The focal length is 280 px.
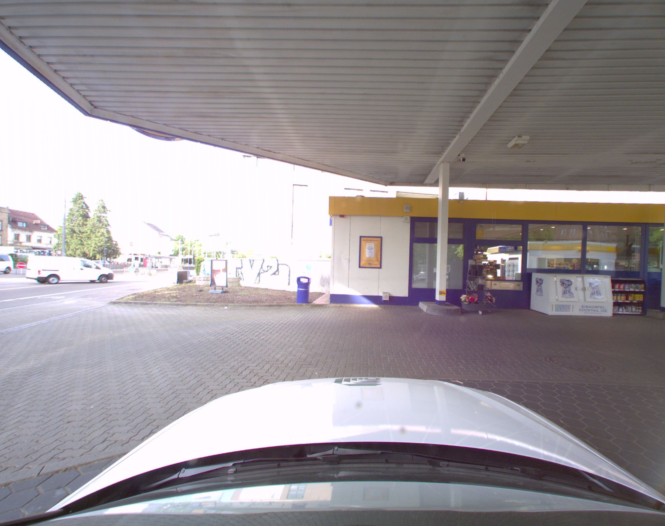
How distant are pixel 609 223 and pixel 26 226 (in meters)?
102

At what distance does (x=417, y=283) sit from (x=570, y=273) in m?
4.85

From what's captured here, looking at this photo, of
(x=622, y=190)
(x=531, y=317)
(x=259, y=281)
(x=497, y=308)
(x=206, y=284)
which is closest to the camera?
(x=531, y=317)

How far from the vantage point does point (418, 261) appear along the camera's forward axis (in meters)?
9.19

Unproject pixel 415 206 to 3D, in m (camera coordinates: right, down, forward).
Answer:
(2.76, -1.81, 9.07)

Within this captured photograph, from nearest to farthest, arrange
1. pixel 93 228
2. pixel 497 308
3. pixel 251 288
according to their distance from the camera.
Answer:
1. pixel 497 308
2. pixel 251 288
3. pixel 93 228

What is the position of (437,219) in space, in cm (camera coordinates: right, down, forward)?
(333, -135, 861)

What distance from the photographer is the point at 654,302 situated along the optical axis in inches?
325

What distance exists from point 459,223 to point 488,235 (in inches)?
178

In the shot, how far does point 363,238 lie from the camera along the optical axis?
30.6 feet

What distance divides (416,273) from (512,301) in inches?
128

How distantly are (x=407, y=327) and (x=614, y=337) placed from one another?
441 cm

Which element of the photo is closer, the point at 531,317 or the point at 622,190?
the point at 531,317

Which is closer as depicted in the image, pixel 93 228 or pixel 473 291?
pixel 473 291

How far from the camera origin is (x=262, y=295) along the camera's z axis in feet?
40.0

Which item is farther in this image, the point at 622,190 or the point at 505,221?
the point at 622,190

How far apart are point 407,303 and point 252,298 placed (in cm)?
593

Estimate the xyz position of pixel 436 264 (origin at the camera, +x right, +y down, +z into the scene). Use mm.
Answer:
(3303, 41, 8585)

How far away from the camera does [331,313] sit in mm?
8356

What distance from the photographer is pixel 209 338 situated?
603 cm

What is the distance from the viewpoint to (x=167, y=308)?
10.2 meters

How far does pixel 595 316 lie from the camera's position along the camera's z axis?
750cm

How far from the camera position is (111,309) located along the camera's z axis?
34.9ft
